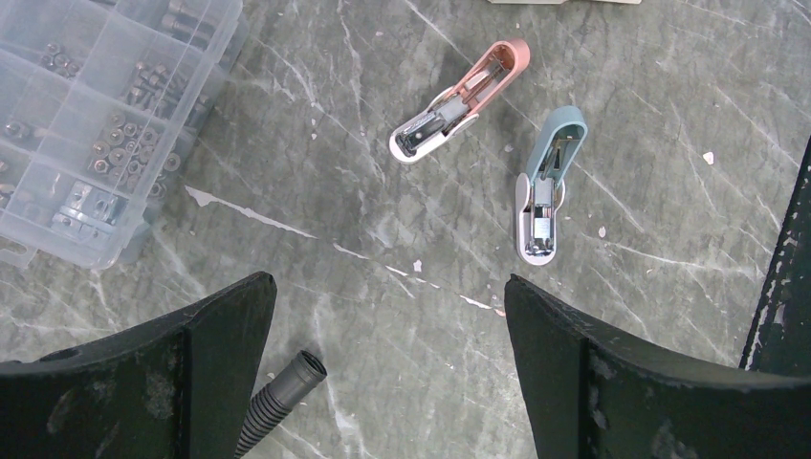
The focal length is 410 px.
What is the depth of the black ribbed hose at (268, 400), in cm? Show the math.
Real span ≈ 2.3 cm
Edges: (260, 391), (284, 417)
Span in the image = √((284 − 260)² + (417 − 391)²) = 35 px
Depth = focal length × real span ÷ span in the image = 410 × 2.3 ÷ 35 = 26.9 cm
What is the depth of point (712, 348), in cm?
31.0
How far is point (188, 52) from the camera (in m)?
0.262
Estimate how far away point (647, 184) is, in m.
0.316
